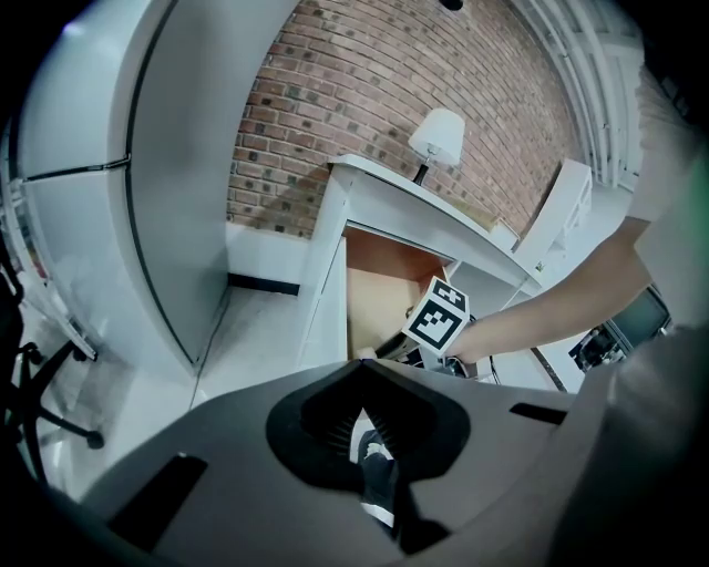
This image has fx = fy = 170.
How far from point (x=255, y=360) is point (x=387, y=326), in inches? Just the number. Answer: 24
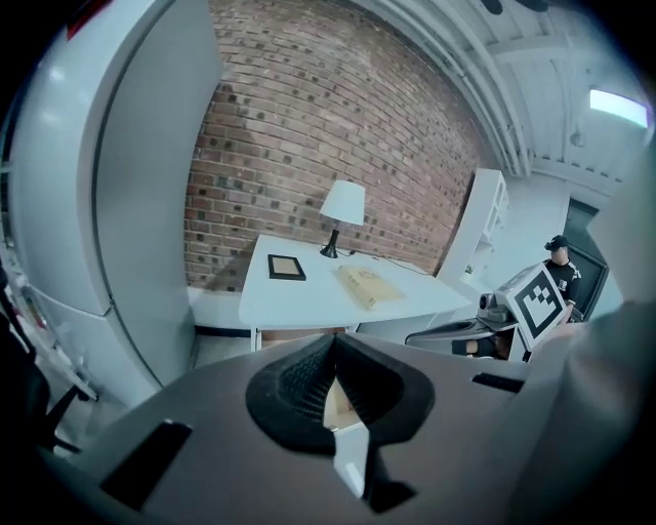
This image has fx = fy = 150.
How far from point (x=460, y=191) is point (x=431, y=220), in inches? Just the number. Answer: 22
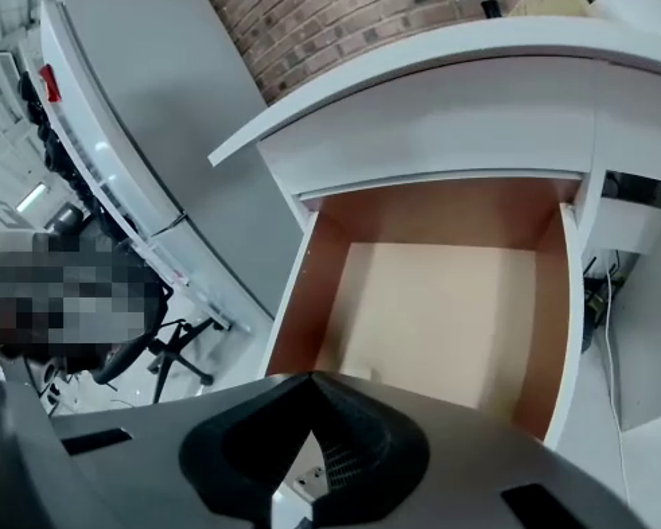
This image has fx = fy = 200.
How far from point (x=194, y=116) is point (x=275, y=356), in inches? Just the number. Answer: 26
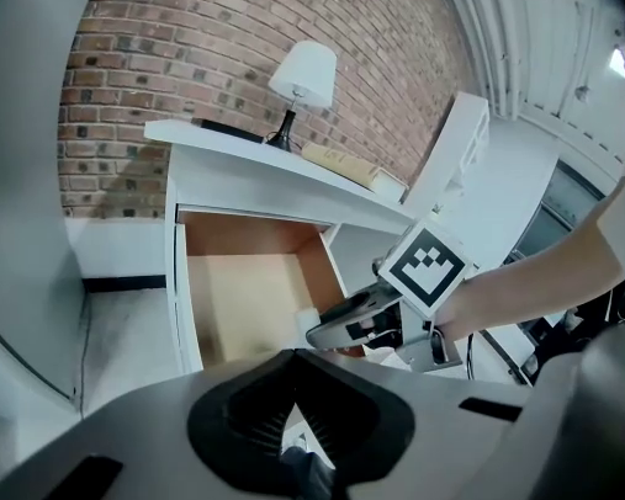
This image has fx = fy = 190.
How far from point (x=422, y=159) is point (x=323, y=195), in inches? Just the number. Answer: 68
